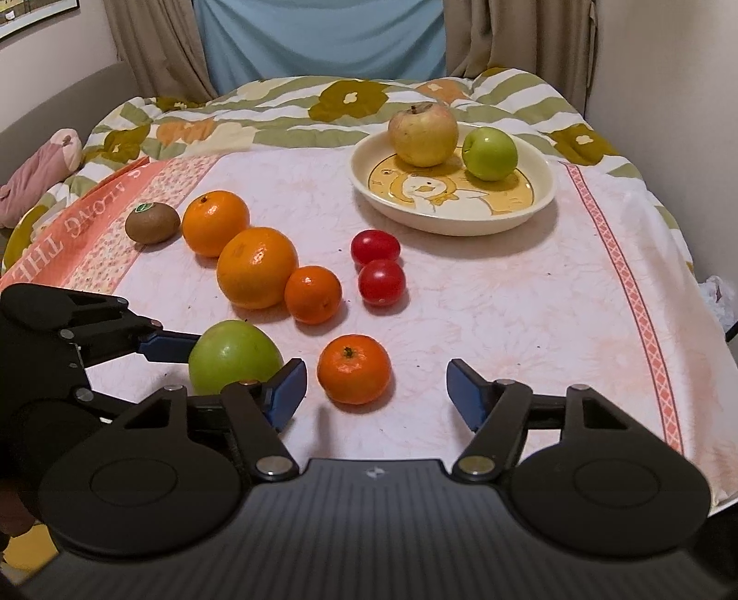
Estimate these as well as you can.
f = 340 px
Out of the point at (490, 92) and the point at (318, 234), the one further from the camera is the point at (490, 92).
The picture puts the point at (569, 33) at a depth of 933 mm.
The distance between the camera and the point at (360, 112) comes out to 873 mm.
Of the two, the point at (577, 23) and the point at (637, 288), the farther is the point at (577, 23).
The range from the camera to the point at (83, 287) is 268 mm.
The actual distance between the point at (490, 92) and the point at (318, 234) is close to 1041 mm.
